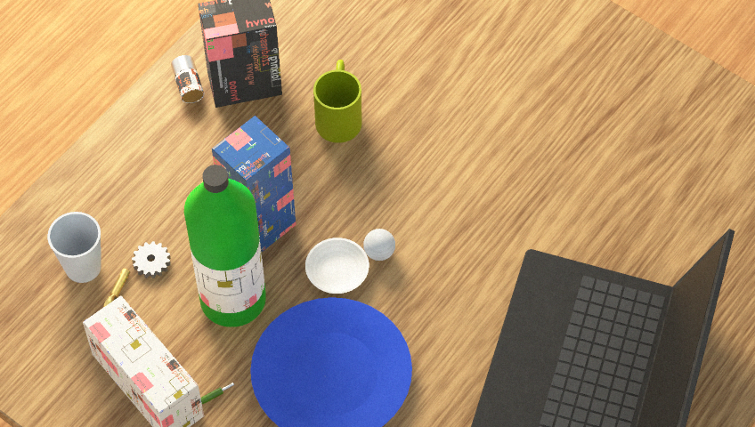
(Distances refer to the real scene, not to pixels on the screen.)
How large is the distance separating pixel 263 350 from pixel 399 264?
0.225m

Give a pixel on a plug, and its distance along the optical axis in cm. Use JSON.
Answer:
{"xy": [215, 393], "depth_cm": 245.2}

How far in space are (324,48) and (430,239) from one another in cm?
34.9

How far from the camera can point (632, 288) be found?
2.524 m

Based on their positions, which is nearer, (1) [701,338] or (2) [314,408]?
(1) [701,338]

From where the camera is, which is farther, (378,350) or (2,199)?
(2,199)

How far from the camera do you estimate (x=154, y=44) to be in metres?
3.599

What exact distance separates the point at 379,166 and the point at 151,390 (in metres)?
0.487

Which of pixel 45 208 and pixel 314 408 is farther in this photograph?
pixel 45 208

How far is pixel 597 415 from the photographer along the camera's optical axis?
243.1 centimetres

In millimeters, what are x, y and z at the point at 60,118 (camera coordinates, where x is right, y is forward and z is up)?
(-585, 3516, 175)

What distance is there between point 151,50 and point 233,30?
107.1 centimetres

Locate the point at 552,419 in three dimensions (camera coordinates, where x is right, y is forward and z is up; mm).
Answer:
(223, 2428, -263)

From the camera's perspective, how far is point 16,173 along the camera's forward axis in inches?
136.05

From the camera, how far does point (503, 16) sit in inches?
108.86

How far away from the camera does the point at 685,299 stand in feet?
7.976

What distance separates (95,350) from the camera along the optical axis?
8.039ft

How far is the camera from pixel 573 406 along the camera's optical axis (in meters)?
2.438
